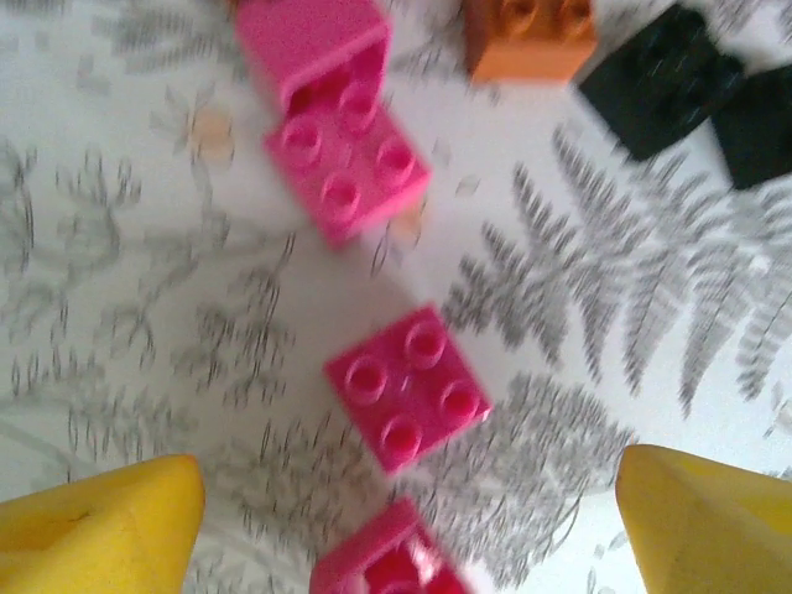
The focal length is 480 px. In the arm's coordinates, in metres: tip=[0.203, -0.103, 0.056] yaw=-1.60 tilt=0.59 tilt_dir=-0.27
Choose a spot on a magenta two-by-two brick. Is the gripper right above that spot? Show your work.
Magenta two-by-two brick: at (407, 387)
Where the gripper would land: (395, 453)
Offset right in the picture ≈ 0.004 m
Offset up in the picture ≈ 0.015 m
Picture right, in the arm's axes = (cos(yaw), sin(yaw)) = (cos(-1.60), sin(-1.60)) = (-0.029, -1.000)
Picture up, in the arm's axes = (-sin(yaw), cos(yaw)) = (1.000, -0.029)
Move = offset right × picture right + offset up × picture up = 0.004 × (-0.029, -1.000) + 0.015 × (1.000, -0.029) = (0.015, -0.004) m
New position = tip + move = (0.203, -0.103) + (0.015, -0.004) = (0.218, -0.107) m
Length of the move = √(0.015² + (-0.004)²) = 0.016 m
Lined up (within 0.02 m)? 0.016 < 0.02, so yes
